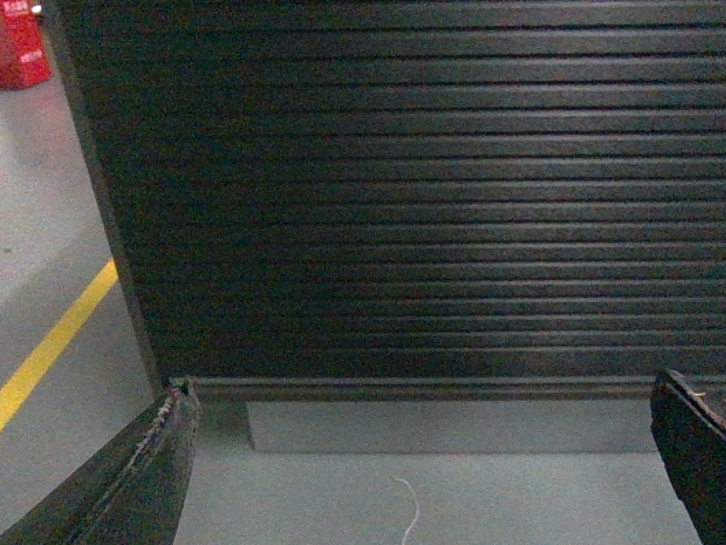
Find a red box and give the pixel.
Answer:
[6,33]

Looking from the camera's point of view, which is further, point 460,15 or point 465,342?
point 465,342

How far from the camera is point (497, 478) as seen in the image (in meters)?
0.75

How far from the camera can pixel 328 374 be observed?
2.142 ft

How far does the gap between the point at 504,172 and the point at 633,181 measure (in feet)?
0.41

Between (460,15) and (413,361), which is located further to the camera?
(413,361)

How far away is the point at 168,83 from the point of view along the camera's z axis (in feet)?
1.64

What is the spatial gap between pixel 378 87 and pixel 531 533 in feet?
1.83

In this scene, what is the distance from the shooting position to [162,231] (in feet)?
1.84

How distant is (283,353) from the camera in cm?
64.3

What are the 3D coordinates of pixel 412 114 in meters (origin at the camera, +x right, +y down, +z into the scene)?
(0.045, -0.144, 0.506)

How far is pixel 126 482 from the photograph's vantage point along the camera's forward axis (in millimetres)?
76

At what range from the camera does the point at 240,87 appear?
502mm

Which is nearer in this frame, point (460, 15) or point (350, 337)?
point (460, 15)

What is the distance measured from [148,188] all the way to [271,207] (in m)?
0.12

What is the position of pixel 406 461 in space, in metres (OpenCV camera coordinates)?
(0.062, 0.270, 0.779)

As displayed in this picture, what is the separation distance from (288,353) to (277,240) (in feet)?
0.48

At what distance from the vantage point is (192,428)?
3.91 inches
